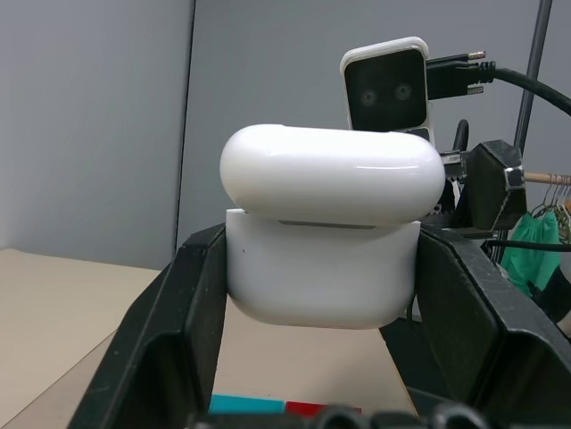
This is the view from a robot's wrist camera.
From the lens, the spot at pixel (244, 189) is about 3.0 in away.
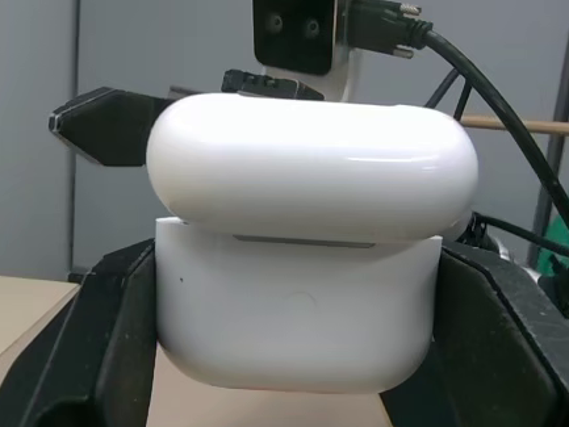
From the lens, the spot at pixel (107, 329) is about 2.6 in away.
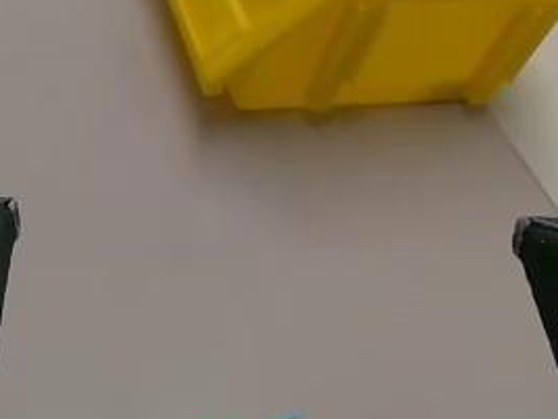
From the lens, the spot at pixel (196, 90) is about 13.0 in away.
